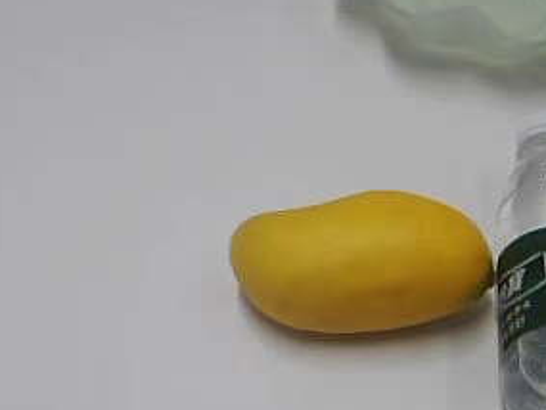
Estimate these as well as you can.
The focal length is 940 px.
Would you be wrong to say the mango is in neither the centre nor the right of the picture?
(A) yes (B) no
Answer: (A) yes
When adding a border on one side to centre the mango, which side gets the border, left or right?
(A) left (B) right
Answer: (B) right
